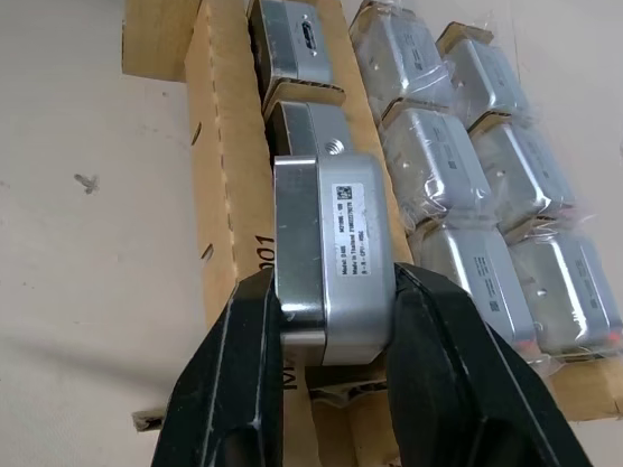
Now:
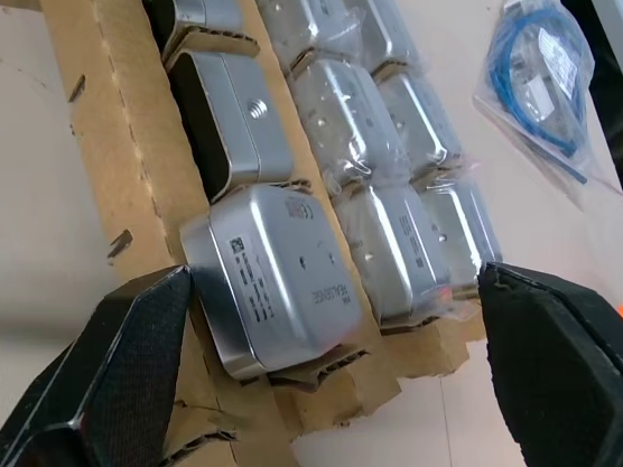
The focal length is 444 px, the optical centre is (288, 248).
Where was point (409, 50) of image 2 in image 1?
[518, 102]
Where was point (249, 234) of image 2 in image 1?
moved
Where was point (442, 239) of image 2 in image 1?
[541, 293]
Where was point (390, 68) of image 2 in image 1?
[492, 119]
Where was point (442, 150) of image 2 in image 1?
[543, 198]
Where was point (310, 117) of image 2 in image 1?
[396, 160]
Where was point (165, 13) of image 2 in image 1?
[266, 72]
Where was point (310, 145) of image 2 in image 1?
[391, 184]
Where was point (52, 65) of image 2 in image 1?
[187, 119]
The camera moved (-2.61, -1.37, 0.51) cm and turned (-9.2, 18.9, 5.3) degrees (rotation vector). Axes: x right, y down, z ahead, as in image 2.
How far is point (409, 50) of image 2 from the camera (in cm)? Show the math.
Match in image 1: (518, 102)
Lens distortion: small
With the camera's turn undone = (518, 102) rotated by (9.2, -18.9, -5.3) degrees = (347, 24)
Shift in x = 347 - 409 = -62 px
Pixels from centre = 347 - 288 = 59 px
Depth = (focal length * move right - pixels from centre * move ahead) / shift = (444 * (-2.61) - 59 * 0.51) / (-62) = (-1158.84 - 30.09) / (-62) = -1188.93 / (-62) = 19.2 cm
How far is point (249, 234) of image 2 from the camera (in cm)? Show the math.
Match in image 1: it moved, so can't triangulate
Estimated depth: about 9.6 cm
